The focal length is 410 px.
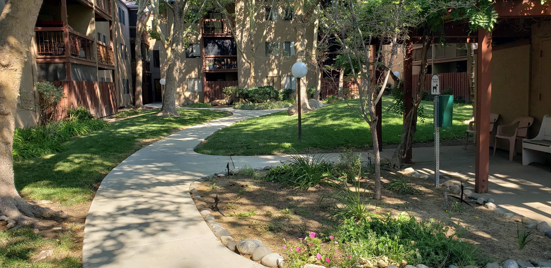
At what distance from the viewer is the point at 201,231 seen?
16.6 ft

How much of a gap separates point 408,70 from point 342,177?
2955 mm

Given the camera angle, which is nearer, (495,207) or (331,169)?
(495,207)

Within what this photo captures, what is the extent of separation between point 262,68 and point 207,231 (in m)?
29.8

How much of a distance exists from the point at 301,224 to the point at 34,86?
1411 centimetres

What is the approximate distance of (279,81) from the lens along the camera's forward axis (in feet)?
112

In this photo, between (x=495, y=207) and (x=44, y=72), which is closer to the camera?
(x=495, y=207)

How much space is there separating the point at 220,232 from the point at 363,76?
3178 mm

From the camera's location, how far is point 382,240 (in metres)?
4.32

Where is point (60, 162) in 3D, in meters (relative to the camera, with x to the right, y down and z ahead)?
(-4.74, 0.62, 9.07)

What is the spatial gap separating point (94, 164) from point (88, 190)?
2.04 meters

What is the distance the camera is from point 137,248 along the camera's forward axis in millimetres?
4549

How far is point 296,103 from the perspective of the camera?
22608mm

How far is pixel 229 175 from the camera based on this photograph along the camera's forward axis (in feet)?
27.0

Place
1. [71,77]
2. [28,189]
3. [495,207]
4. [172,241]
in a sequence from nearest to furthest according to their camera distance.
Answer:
[172,241] < [495,207] < [28,189] < [71,77]

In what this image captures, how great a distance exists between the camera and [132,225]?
5302 millimetres

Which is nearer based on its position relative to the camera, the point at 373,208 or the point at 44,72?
the point at 373,208

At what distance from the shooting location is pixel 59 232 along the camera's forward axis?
202 inches

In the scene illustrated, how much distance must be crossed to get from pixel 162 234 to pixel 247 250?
1.20 m

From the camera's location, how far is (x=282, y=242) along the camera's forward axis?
4748 millimetres

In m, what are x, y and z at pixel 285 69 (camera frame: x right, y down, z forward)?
(0.79, -5.33, 34.06)

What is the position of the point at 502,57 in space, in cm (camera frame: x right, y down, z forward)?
(565, -191, 1029)

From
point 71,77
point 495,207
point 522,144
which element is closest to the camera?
point 495,207
